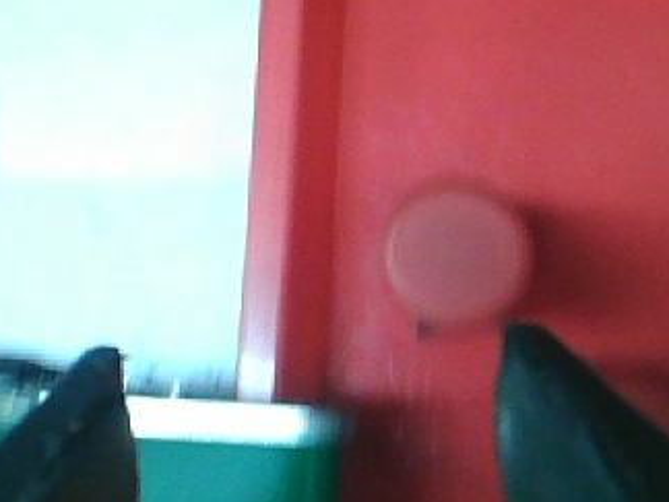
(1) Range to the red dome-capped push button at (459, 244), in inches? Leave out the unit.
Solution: 9.6
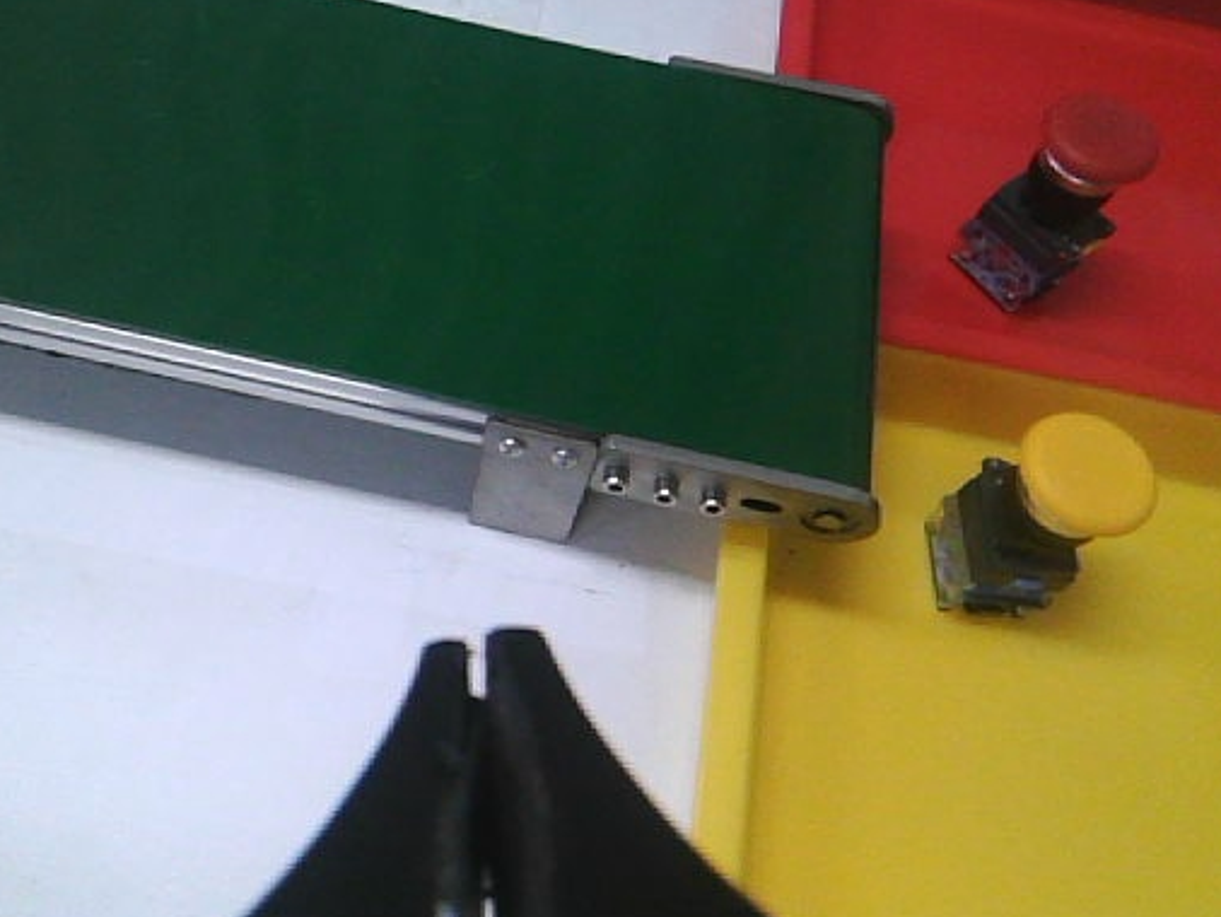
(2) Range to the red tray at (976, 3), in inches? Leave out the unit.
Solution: 21.3
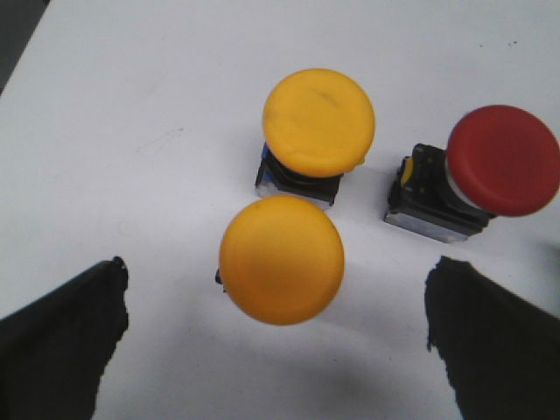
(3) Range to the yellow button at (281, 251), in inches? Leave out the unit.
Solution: 5.1
